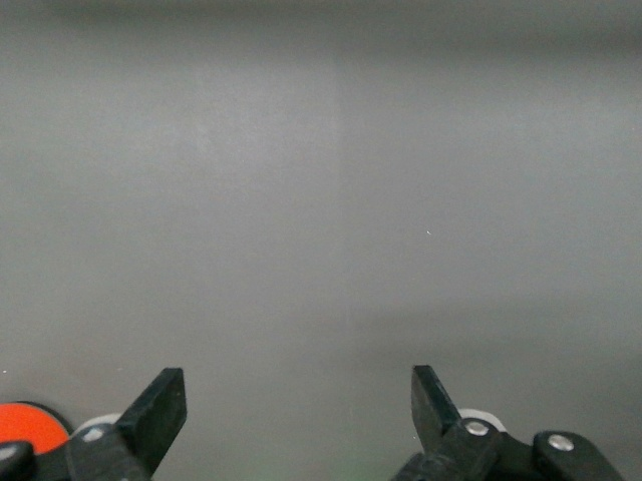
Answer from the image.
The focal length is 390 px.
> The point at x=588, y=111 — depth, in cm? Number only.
60.4
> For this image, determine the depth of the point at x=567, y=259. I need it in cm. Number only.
62.9
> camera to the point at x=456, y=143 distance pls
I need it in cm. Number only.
60.5
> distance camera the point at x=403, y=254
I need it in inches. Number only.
24.5
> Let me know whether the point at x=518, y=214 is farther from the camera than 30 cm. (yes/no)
Yes.
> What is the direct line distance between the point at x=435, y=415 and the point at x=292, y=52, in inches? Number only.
23.0
